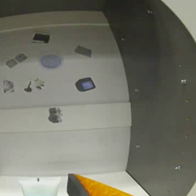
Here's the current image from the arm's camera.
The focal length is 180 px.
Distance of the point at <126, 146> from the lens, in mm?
~503 millimetres
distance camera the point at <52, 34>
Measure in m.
~0.523 metres
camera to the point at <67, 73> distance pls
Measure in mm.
~509 millimetres
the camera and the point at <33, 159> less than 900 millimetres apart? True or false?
True
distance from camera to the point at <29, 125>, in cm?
~44.8 centimetres
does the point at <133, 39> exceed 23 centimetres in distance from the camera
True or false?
True
